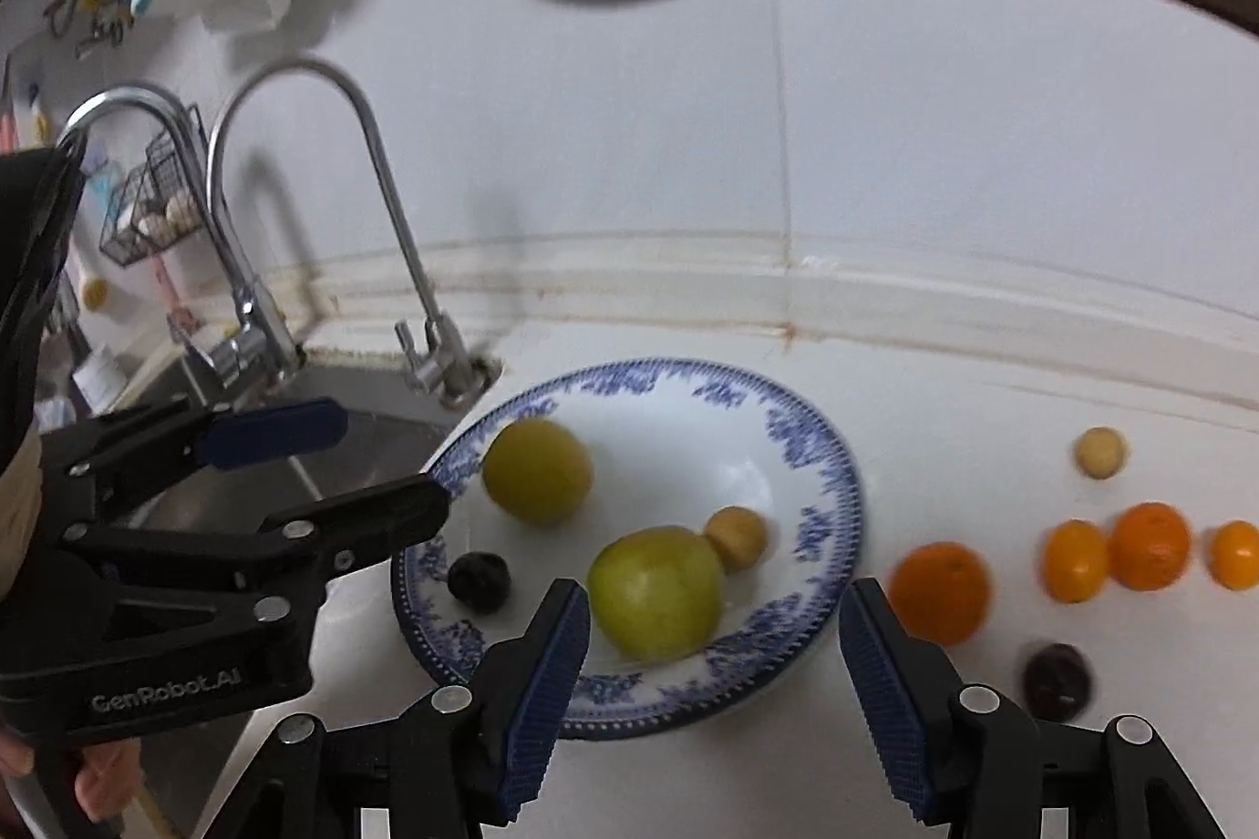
Input: Mirror the photo across its vertical centre line. From the green apple, which way is the pale round fruit at x=1100, y=453 now, right or left?
Output: Left.
Input: Which way should a wrist camera swing, right or left, to re-center its view from the pale round fruit at x=1100, y=453 to the small tan fruit at x=738, y=537?
Output: Left.
Input: Printing this photo line by line beginning at the top, would the pale round fruit at x=1100, y=453 start printing earlier than the small dark fruit at x=479, y=580?
Output: Yes.
